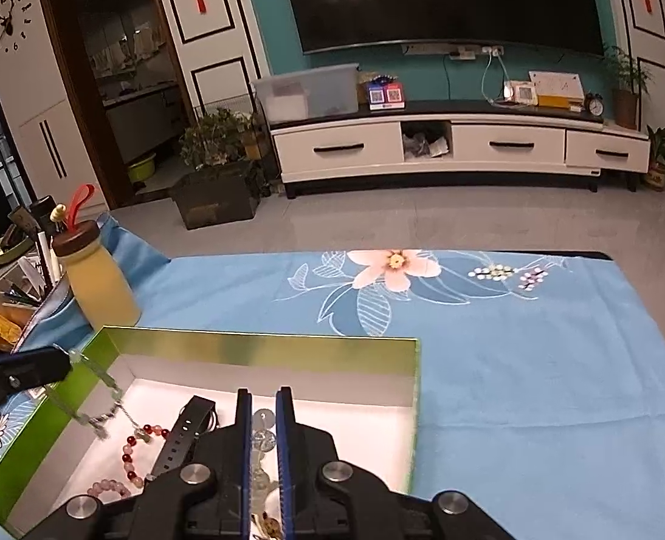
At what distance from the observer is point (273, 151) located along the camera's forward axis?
193.6 centimetres

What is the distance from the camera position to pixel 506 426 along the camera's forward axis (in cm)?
24.7

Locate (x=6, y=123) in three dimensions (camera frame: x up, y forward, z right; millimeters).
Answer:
(1309, 1989, -2532)

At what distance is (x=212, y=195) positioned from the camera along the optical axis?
1733 mm

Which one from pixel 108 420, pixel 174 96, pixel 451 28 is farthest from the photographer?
pixel 174 96

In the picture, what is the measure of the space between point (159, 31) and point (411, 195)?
326.6 cm

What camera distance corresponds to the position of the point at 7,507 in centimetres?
15.6

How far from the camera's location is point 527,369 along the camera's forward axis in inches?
11.38

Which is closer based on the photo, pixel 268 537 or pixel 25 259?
pixel 268 537

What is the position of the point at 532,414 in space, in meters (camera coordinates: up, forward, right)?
(-0.107, 0.250, 0.163)

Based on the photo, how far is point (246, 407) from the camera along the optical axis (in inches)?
4.24

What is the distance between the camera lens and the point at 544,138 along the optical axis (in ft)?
4.986

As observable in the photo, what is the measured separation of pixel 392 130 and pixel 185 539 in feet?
5.718

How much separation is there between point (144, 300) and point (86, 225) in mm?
140

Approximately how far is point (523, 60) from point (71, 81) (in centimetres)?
278.3

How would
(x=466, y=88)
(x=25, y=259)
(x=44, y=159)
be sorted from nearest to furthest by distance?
(x=25, y=259), (x=466, y=88), (x=44, y=159)

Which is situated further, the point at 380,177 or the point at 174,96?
the point at 174,96

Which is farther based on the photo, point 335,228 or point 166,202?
point 166,202

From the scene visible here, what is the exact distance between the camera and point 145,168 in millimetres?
2905

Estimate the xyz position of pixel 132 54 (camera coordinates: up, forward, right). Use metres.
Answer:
(2.434, 3.164, -2.031)

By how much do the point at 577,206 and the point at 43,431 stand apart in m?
1.980

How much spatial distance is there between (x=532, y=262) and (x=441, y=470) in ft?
0.970

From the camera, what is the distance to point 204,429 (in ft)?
0.844
